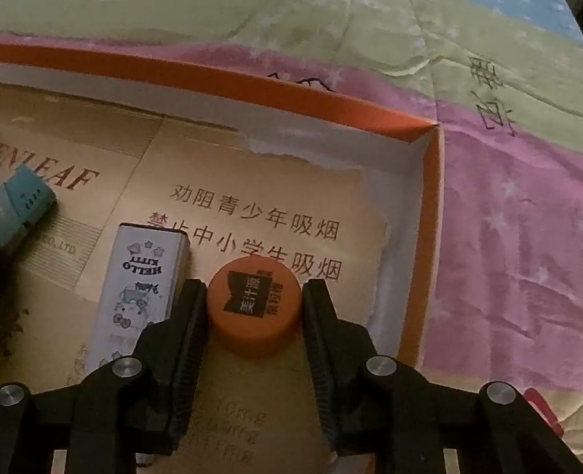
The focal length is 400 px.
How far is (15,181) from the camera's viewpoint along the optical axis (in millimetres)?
130

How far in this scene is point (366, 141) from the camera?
0.474ft

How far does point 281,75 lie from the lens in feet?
0.58

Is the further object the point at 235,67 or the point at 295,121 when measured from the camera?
the point at 235,67

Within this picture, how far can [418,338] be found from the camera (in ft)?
0.34

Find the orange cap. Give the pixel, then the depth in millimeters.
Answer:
(256, 311), 117 millimeters

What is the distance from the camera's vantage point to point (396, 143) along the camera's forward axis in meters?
0.14

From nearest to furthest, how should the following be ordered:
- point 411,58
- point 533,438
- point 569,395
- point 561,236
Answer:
point 533,438 < point 569,395 < point 561,236 < point 411,58

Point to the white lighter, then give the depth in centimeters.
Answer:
(139, 288), 11.6 centimeters

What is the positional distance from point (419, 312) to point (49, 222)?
0.14 m

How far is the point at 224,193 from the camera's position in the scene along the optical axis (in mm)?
148

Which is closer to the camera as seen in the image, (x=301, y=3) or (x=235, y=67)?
(x=235, y=67)

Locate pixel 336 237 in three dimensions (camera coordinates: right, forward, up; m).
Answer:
(0.016, 0.142, 0.000)

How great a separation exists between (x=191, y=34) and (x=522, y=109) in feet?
0.63

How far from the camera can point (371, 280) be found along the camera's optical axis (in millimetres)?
136

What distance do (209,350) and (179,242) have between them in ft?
0.12

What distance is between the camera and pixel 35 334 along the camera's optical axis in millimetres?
120

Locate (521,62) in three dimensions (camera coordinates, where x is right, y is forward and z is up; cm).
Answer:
(15.2, 20.7, 10.6)

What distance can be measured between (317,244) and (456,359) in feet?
0.22
